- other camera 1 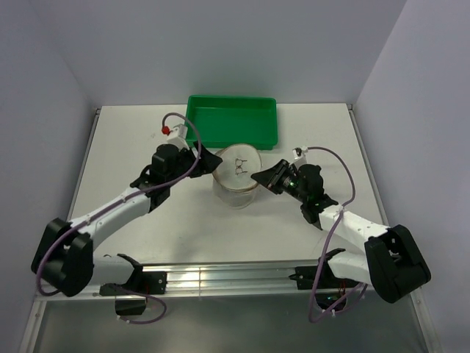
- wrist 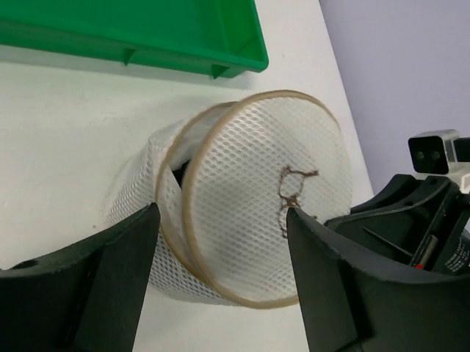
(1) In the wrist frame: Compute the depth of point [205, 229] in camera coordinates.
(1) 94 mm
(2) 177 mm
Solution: 2
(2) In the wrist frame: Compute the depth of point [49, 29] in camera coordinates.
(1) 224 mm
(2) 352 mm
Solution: 1
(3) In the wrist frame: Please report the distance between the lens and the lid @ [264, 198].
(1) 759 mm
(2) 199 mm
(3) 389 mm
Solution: 2
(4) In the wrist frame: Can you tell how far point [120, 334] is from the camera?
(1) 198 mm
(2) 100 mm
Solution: 2
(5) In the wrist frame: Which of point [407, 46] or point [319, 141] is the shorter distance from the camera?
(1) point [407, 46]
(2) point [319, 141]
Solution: 2
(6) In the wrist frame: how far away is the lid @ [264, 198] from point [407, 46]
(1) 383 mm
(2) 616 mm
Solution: 2
